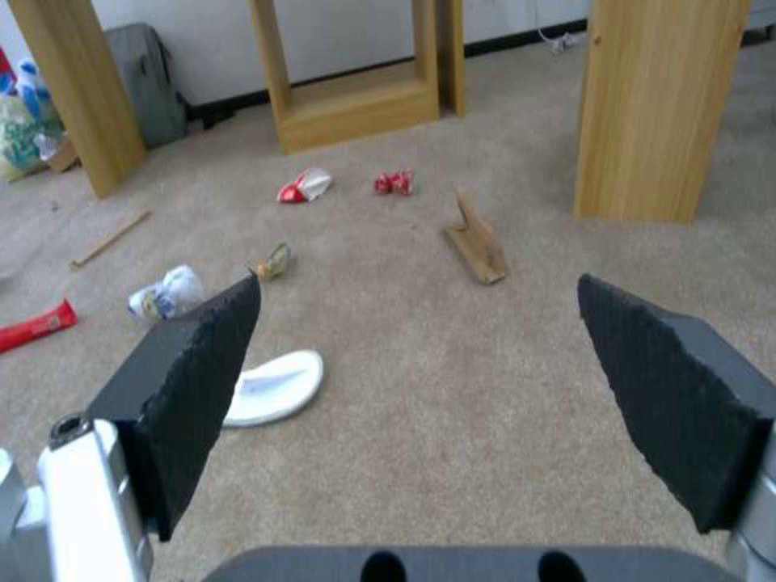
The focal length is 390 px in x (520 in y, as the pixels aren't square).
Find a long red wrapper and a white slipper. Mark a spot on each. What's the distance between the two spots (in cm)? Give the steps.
Long red wrapper: pixel (61, 318), depth: about 89.5 cm
White slipper: pixel (273, 390), depth: about 65.7 cm
Gap across the image: about 57.1 cm
Depth gap = 89.5 - 65.7 = 23.8 cm
Straight-line distance = sqrt(gap across the image^2 + depth gap^2) = sqrt(57.1^2 + 23.8^2) = 61.9 cm
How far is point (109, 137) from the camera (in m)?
1.487
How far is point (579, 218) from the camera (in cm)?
89.6
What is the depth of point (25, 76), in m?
1.621
